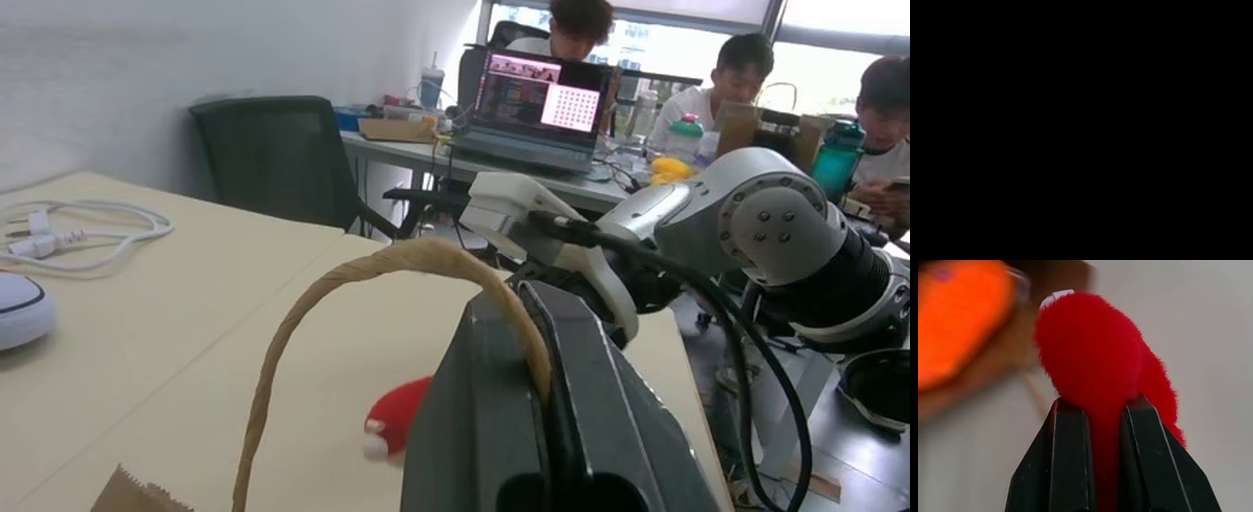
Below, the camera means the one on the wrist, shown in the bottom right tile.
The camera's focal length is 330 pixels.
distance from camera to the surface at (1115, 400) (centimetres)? 8
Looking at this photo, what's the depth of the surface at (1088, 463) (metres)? 0.06
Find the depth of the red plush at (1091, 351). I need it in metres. 0.08
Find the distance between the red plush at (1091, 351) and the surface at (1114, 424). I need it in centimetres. 2
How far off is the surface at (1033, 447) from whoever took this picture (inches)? 3
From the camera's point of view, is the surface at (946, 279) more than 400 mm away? No.
